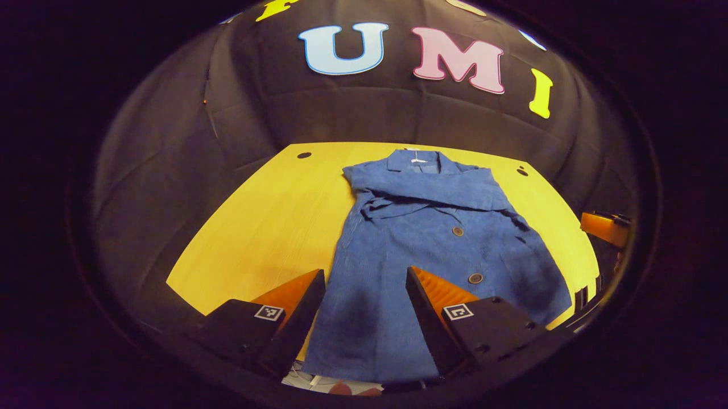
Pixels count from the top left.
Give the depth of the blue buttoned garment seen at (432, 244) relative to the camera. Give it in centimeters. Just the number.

27.3

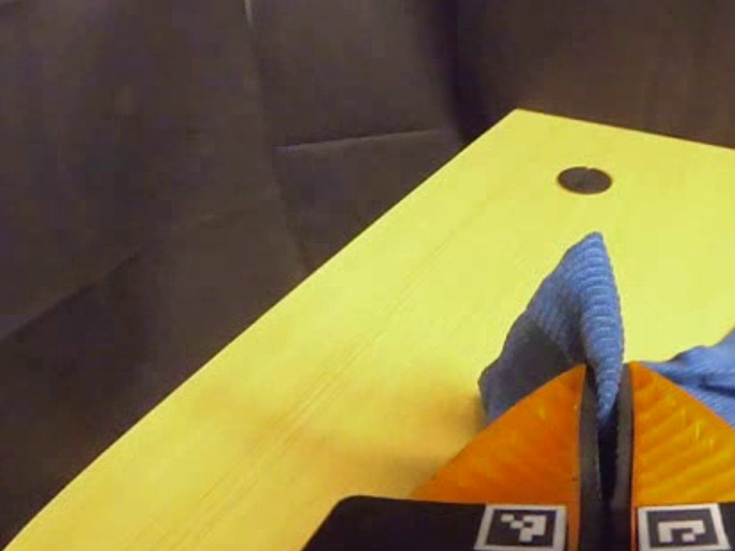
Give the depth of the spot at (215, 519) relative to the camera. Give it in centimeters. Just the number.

29.4

